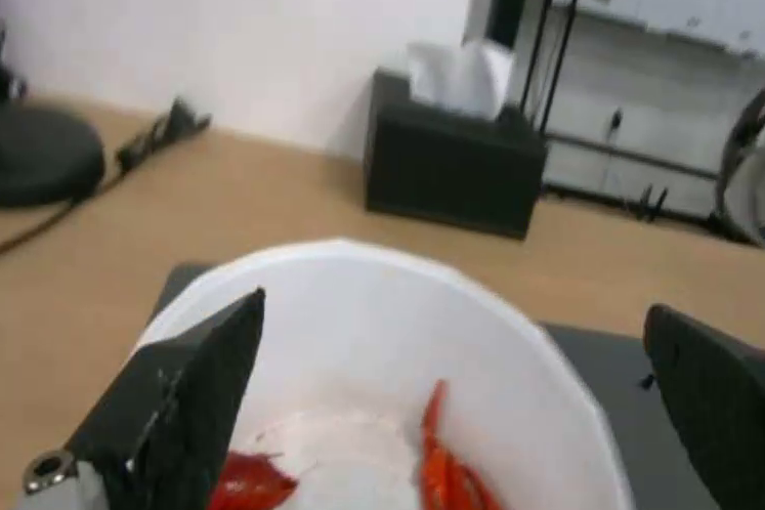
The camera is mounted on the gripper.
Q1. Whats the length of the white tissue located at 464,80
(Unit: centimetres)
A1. 11.7

